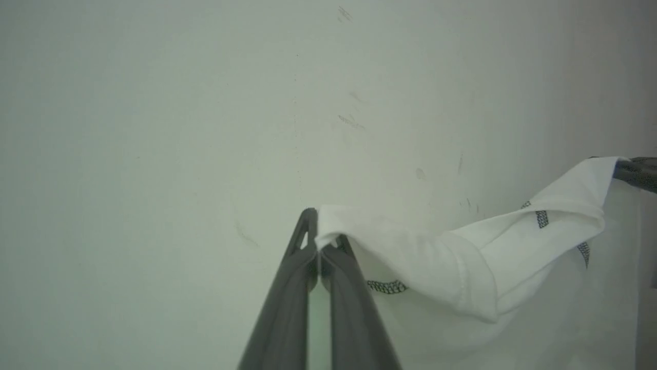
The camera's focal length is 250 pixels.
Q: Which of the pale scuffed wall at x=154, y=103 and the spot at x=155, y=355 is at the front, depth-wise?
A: pale scuffed wall at x=154, y=103
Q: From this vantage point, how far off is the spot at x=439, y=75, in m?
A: 0.269
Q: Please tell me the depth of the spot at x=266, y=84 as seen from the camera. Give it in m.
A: 0.215
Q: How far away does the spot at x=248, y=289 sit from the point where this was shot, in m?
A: 0.240
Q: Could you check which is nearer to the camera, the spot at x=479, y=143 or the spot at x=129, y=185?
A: spot at x=129, y=185
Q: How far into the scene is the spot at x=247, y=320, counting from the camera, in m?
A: 0.245
